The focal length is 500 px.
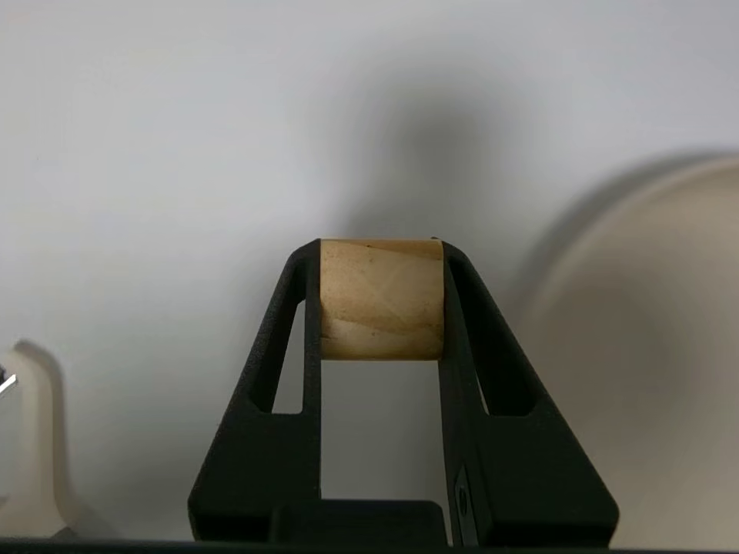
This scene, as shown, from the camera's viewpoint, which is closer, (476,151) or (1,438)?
(1,438)

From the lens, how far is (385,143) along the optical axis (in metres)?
0.215

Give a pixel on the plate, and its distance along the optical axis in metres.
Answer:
(694, 338), 0.222 metres

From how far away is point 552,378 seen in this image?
0.196 meters

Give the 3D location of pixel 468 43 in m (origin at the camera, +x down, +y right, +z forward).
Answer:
(-0.107, 0.045, 0.234)

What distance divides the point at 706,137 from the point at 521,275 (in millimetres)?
121

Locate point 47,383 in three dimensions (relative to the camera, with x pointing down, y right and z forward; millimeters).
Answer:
(37, -113, 165)

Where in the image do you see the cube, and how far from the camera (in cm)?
(381, 298), 11.8 cm

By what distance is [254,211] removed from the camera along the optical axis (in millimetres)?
195

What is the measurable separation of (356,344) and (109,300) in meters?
0.109

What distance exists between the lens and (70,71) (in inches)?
7.41

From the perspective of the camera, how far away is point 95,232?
7.06 inches

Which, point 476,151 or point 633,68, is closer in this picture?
point 476,151

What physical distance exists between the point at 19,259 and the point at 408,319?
147mm

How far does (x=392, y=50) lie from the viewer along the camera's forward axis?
0.735ft

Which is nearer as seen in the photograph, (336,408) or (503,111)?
(336,408)

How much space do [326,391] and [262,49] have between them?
144mm

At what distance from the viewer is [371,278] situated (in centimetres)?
11.9

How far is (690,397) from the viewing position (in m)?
0.218
